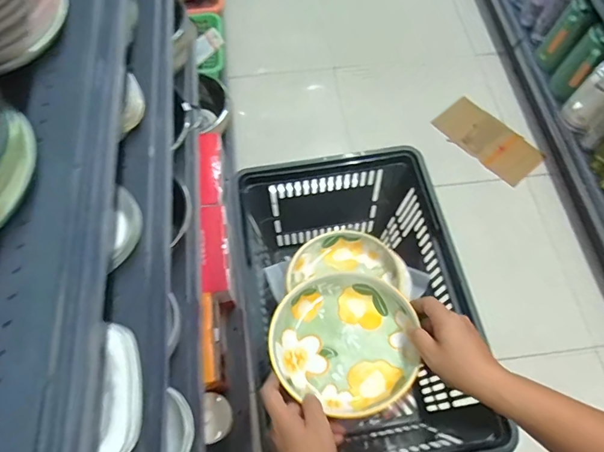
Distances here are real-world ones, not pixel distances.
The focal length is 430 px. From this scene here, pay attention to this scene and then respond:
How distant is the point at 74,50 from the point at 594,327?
143.7cm

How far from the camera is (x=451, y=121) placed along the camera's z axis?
5.229ft

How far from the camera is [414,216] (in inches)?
29.25

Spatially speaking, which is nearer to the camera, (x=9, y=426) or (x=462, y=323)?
(x=9, y=426)

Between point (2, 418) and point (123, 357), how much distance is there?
0.671ft

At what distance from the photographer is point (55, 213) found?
1.440 ft

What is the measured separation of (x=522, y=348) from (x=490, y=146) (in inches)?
28.10

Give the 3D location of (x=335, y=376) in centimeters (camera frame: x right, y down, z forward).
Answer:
(3.9, 17.3, 49.6)

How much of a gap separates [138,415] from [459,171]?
136.7cm

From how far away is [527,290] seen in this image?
1.375m

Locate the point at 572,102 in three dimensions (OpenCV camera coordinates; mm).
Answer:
(826, -378, 1323)

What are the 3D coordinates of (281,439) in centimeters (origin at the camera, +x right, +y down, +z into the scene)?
(-1.9, 19.9, 40.4)

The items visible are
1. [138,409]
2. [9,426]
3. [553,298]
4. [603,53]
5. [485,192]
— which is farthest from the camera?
[485,192]

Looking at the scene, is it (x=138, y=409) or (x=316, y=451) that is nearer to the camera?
(x=316, y=451)

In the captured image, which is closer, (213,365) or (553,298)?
(213,365)

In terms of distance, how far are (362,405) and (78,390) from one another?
28.5cm

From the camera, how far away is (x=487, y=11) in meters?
1.737

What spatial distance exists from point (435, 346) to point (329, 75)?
2282mm

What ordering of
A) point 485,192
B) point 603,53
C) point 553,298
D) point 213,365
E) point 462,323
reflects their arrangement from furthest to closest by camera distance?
1. point 485,192
2. point 553,298
3. point 603,53
4. point 213,365
5. point 462,323

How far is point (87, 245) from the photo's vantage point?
43.9 cm

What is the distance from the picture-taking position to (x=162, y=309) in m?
0.680

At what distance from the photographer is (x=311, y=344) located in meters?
0.522

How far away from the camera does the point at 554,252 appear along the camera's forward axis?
4.390ft
